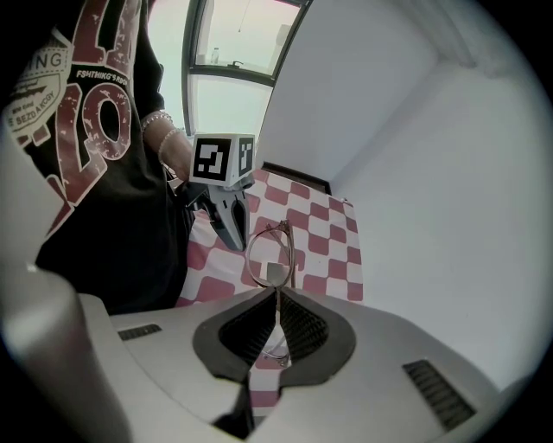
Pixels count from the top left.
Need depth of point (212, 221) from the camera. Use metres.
The range from the camera to point (212, 221) is 0.187 m.

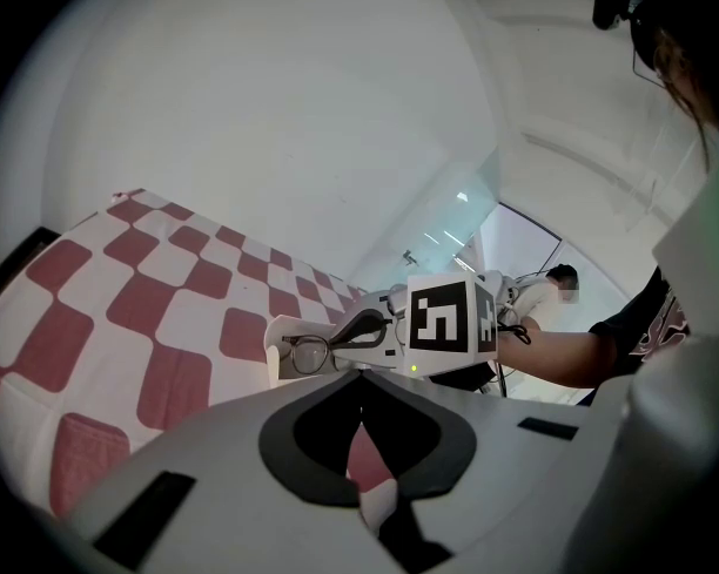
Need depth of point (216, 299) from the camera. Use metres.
The range from the camera to point (216, 299) is 0.217 m.

